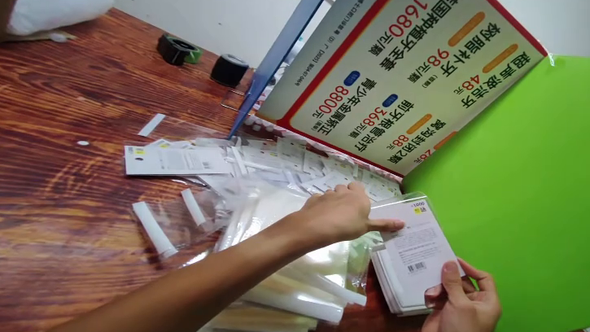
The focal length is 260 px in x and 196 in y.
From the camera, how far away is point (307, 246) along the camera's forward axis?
8.53 inches

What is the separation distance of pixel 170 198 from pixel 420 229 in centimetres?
35.9

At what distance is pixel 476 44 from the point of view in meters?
0.504

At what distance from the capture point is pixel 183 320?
0.197 meters

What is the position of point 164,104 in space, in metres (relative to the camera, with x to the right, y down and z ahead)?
(-0.267, -0.174, 0.646)

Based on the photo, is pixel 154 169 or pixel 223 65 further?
pixel 223 65

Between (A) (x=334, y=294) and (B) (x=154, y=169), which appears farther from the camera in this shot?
(B) (x=154, y=169)

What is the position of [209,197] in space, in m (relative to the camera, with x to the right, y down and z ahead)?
(-0.125, 0.064, 0.449)

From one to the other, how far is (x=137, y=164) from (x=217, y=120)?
0.914ft

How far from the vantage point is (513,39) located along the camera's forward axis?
1.573 ft

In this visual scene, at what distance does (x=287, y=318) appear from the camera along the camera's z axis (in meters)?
0.308

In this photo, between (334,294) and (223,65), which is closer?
(334,294)

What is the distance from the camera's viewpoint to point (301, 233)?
220 mm

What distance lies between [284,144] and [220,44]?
1493 mm

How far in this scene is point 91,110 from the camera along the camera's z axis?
545 mm

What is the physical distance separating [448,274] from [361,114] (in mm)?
558

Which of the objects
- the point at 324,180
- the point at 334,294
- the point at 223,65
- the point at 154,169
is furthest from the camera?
the point at 223,65

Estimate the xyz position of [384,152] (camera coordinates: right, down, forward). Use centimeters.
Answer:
(28.2, -5.8, 78.0)

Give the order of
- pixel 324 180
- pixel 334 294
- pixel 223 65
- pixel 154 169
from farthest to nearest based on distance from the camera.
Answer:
1. pixel 223 65
2. pixel 324 180
3. pixel 154 169
4. pixel 334 294

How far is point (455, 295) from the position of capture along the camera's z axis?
0.250 m

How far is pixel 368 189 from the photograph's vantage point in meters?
0.663

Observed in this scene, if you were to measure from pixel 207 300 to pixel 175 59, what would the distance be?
86.1cm

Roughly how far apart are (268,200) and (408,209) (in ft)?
0.646
